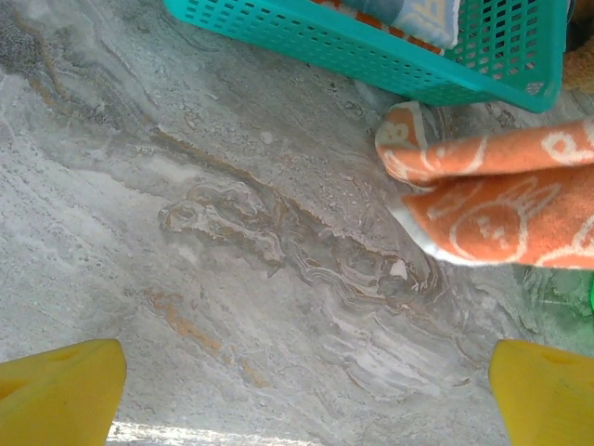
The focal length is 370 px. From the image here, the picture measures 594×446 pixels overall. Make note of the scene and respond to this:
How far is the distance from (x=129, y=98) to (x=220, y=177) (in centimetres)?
8.6

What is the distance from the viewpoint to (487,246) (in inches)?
9.69

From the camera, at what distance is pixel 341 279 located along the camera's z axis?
0.330m

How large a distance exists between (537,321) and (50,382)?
510 millimetres

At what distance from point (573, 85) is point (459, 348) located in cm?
37.1

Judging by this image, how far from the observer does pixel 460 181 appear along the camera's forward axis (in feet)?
0.944

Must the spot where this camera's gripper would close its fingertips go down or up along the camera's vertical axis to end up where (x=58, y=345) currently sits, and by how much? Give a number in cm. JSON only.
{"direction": "down", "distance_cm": 4.6}

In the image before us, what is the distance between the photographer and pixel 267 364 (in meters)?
0.298

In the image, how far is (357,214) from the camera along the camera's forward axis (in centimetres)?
34.1

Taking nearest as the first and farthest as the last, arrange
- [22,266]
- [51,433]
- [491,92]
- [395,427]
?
[51,433] → [22,266] → [491,92] → [395,427]

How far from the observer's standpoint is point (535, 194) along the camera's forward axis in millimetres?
224

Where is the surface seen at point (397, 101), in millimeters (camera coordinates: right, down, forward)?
(97, -123, 367)

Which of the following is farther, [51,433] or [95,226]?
[95,226]

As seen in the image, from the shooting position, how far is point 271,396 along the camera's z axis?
0.298 m

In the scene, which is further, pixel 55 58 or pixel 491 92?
pixel 491 92

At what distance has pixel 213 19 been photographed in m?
0.261

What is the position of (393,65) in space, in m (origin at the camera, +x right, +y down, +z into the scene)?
(0.071, -0.122, 0.280)

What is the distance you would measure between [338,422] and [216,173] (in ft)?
0.791

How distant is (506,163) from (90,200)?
10.81 inches

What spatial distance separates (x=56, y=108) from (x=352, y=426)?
347 millimetres

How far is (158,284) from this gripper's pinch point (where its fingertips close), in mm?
204

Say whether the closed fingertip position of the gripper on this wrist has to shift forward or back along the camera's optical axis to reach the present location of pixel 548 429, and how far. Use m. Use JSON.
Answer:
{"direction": "back", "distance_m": 0.019}

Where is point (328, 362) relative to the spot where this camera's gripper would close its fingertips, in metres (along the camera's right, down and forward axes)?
(0.022, 0.088, 0.228)

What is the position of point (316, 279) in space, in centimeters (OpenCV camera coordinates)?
(1.4, 4.9, 32.0)

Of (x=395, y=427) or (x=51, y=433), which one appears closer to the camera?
(x=51, y=433)

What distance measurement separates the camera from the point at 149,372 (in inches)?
10.29

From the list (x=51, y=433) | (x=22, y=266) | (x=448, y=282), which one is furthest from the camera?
(x=448, y=282)
